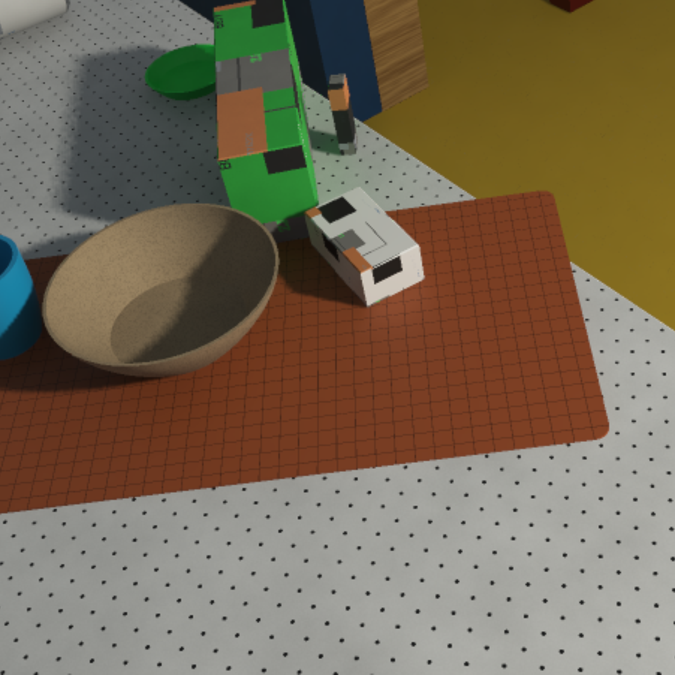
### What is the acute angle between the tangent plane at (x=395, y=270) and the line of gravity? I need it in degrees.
0 deg

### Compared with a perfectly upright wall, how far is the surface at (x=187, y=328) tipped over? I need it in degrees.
90 deg

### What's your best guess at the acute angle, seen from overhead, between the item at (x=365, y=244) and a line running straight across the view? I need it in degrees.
62 deg

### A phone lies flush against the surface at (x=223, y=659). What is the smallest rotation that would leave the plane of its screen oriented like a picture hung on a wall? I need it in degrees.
90 deg

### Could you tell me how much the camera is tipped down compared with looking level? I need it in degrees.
44 deg

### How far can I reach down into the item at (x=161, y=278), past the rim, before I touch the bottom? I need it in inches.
1.4 inches

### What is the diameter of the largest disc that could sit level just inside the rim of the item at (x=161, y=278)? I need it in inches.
5.0 inches

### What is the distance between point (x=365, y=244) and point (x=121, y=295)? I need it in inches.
5.9 inches

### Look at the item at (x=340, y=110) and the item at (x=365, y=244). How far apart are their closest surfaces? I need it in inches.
2.9 inches

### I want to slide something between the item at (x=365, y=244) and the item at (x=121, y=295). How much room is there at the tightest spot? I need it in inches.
1.3 inches

